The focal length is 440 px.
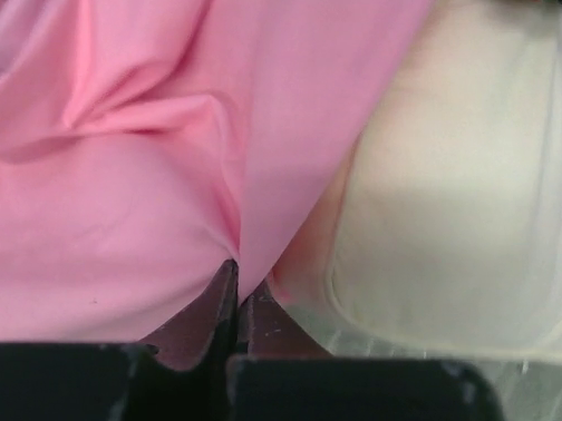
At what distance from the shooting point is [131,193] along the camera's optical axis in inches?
6.35

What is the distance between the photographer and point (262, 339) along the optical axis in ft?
0.269

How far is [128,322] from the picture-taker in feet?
0.523

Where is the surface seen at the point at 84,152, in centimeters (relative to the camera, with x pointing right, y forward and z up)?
(-7.6, 16.5, 2.3)

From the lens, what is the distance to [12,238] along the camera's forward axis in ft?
0.524

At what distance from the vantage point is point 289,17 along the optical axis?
15.4 centimetres

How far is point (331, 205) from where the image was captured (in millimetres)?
176

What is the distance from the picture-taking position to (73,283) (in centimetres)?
15.8

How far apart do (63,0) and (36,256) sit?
0.095 metres

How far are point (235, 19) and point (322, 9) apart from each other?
33 millimetres

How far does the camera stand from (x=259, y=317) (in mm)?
94

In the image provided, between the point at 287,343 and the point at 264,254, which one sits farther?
the point at 264,254

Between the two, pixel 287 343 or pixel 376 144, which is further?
pixel 376 144

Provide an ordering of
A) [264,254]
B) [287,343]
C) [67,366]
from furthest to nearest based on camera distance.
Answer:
[264,254] > [287,343] > [67,366]

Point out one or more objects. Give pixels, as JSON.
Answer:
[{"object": "pillow", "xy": [464, 218]}]

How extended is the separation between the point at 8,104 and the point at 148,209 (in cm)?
6.1

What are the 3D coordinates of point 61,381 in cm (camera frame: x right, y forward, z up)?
(-1.6, 3.1, -1.3)
